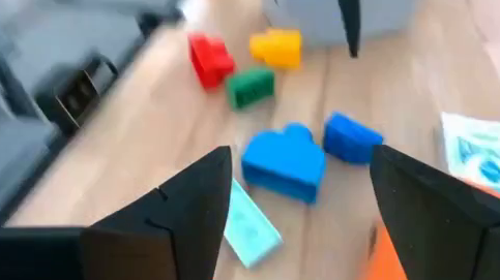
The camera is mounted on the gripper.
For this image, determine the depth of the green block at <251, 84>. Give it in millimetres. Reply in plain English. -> From the viewpoint of this photo, the green block at <251, 84> is 334 mm away.
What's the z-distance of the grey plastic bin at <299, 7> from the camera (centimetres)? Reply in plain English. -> In this image, the depth of the grey plastic bin at <299, 7> is roughly 36.9 cm.
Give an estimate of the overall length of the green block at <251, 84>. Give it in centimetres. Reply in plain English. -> The actual length of the green block at <251, 84> is close to 5.0 cm.
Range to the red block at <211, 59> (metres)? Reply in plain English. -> Looking through the camera, the red block at <211, 59> is about 0.355 m away.
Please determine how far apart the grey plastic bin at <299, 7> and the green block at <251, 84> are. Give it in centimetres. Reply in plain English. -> The Euclidean distance from the grey plastic bin at <299, 7> to the green block at <251, 84> measures 10.7 cm.
